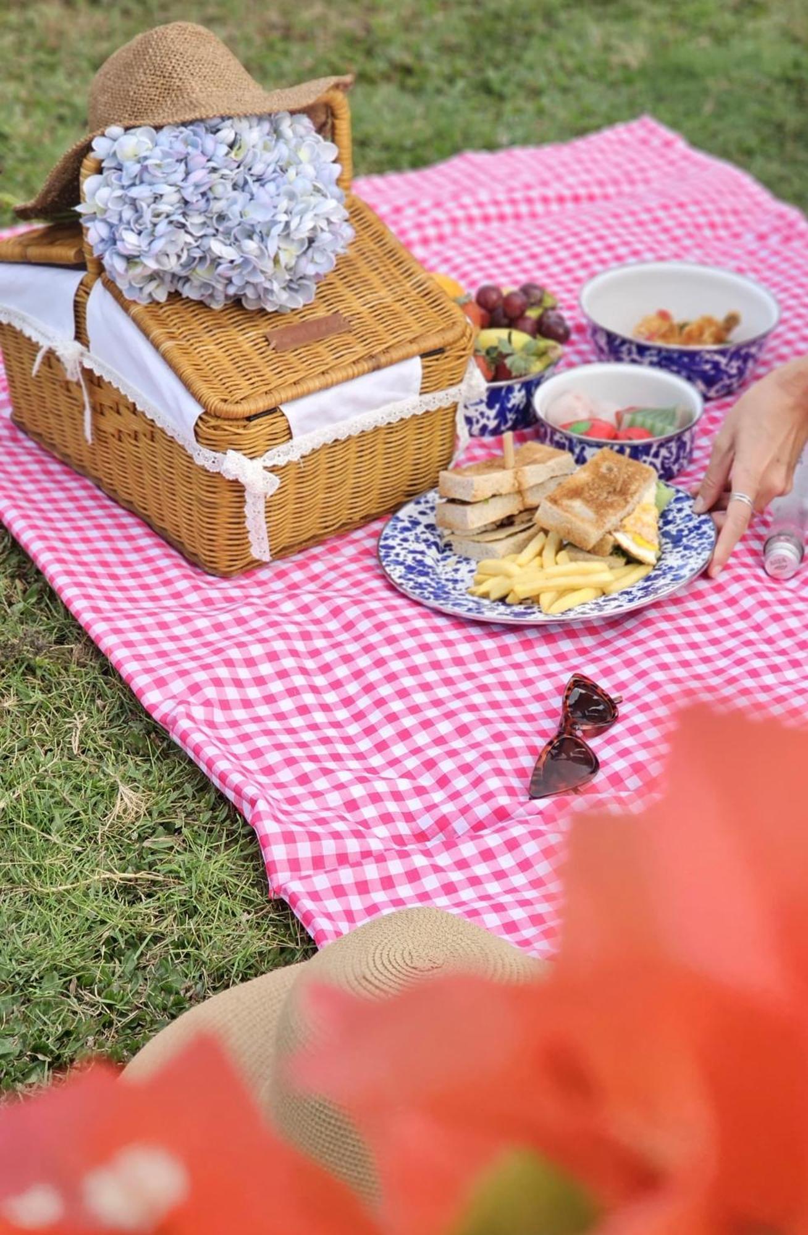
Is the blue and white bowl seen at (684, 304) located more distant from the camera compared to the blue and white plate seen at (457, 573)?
Yes
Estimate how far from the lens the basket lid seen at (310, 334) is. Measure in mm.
1529 millimeters
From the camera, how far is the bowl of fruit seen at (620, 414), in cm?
171.2 centimeters
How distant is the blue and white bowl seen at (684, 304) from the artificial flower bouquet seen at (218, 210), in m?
0.614 meters
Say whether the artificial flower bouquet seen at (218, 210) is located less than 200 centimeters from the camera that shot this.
Yes
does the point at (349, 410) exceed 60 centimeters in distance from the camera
Yes
